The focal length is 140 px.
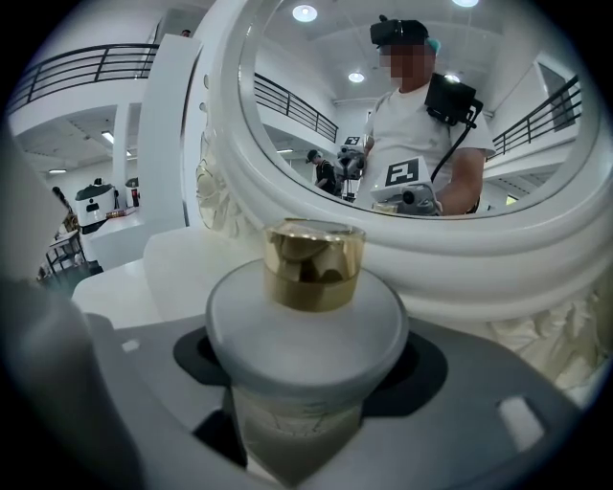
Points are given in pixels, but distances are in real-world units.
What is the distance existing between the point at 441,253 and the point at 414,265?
0.64 inches

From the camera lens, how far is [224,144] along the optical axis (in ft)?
0.475

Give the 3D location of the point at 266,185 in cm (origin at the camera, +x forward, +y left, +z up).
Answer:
(12.9, 3.8, 5.4)

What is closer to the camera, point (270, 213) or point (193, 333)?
point (193, 333)

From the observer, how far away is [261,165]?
13.8 centimetres

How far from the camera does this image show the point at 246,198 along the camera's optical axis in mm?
141

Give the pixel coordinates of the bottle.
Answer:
(306, 325)

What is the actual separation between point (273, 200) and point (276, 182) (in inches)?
0.78

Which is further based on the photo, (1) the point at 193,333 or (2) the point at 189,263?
(2) the point at 189,263

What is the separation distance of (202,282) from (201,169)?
8.34 inches

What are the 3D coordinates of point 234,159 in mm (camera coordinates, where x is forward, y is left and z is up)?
(141, 82, 93)

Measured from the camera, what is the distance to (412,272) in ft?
0.233

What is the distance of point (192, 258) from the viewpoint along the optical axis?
0.198 metres

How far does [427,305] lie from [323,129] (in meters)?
5.559

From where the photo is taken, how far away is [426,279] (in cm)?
6.5

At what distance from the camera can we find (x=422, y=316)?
7.7cm

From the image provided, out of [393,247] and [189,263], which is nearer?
[393,247]

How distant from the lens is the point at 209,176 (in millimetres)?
212
